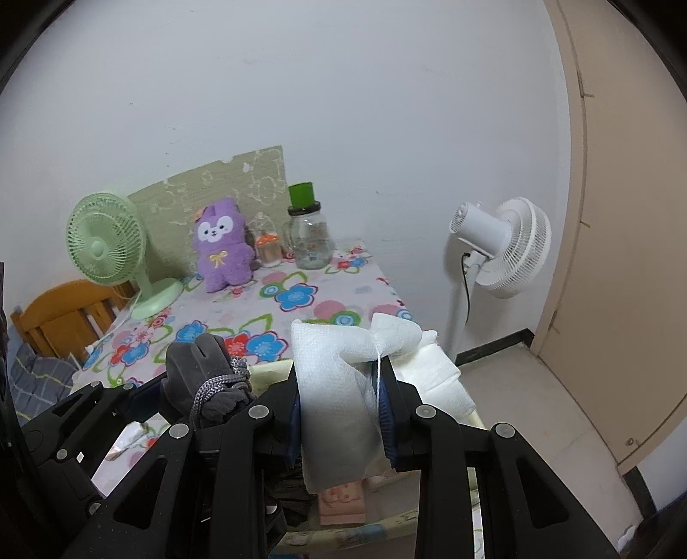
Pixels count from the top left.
Let me know whether the point at (208,422) is farther from the camera than 5 centimeters.
A. No
B. Yes
Answer:
B
Which is farther out, the point at (366,468) or the point at (416,161)?
A. the point at (366,468)
B. the point at (416,161)
Answer:
B
depth of the point at (340,501)
A. 17.7 centimeters
B. 11.2 centimeters
Answer:
A
I want the depth gap: how far behind the point at (303,434) is the point at (371,146)?
A. 50.2 centimeters
B. 103.1 centimeters
Answer:
A
Determine the distance from the point at (366,468) to the point at (303,434).
A. 2.2 centimeters
B. 3.4 centimeters
Answer:
B
what depth is the point at (451,156) at
A. 147.1 centimeters
B. 63.0 centimeters
C. 96.3 centimeters
D. 41.2 centimeters
Answer:
B
What is the direct line distance between the point at (340,501) and the point at (451,156)?
A. 266.7 centimeters
B. 145.3 centimeters
C. 79.1 centimeters
Answer:
C
The point at (371,146) and the point at (208,422): distance?
A. 66.7 centimeters
B. 108.4 centimeters
Answer:
A
